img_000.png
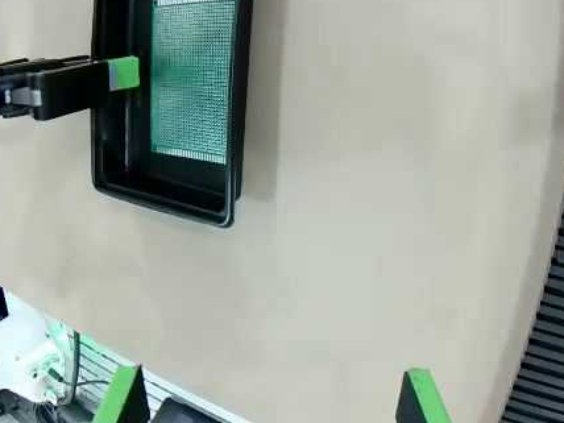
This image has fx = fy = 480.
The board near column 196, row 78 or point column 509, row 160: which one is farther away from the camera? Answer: the board near column 196, row 78
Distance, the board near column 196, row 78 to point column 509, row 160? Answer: roughly 8.4 inches
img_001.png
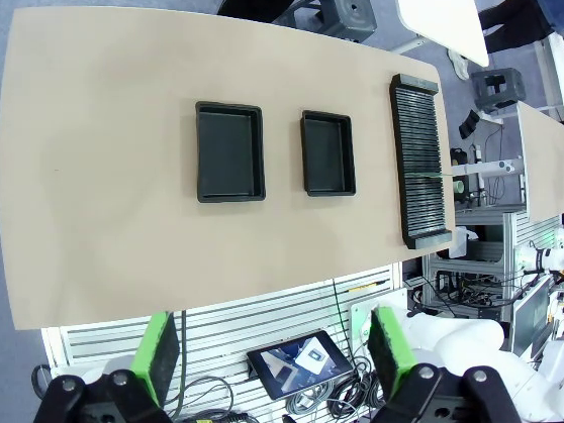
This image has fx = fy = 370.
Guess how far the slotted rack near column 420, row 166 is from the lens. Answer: roughly 38.4 inches
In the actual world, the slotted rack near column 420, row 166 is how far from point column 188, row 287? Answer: roughly 27.6 inches
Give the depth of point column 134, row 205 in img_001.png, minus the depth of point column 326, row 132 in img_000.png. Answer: 13.0 inches
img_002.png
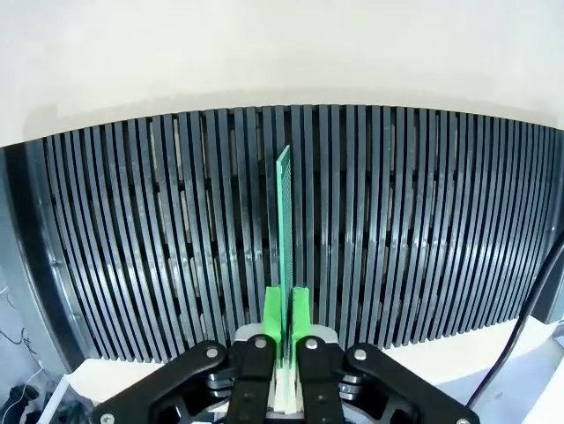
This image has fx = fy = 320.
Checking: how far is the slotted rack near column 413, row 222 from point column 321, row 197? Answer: roughly 2.6 inches
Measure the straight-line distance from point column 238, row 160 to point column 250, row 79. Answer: roughly 2.1 inches
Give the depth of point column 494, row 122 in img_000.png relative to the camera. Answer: roughly 9.2 inches
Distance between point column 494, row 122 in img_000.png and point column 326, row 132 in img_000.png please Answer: roughly 4.0 inches
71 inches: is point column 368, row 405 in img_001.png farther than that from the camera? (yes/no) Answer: no
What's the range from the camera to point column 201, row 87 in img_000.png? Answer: roughly 12.7 inches
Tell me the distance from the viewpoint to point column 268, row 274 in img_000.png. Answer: roughly 13.2 inches
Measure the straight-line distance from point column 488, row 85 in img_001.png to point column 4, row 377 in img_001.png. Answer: roughly 151.3 inches
